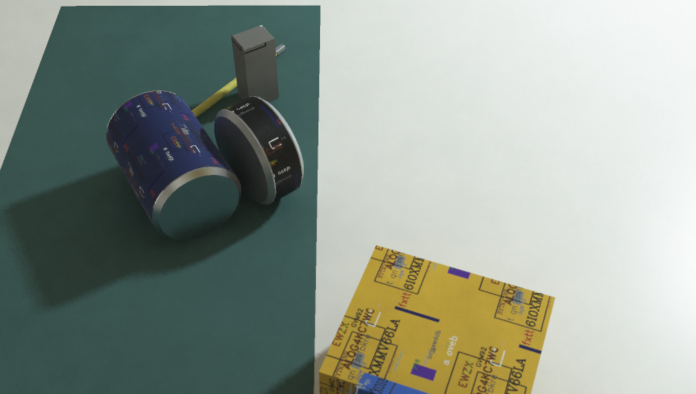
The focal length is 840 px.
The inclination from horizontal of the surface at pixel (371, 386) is 31°.
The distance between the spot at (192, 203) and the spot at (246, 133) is 2.6 inches.
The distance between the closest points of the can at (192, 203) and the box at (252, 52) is 2.5 inches.
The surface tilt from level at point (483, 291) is 0°.
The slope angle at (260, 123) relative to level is 17°.
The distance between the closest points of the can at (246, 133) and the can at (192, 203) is 0.2 inches.
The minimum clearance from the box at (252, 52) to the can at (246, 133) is 2.2 inches.
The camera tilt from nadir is 42°.
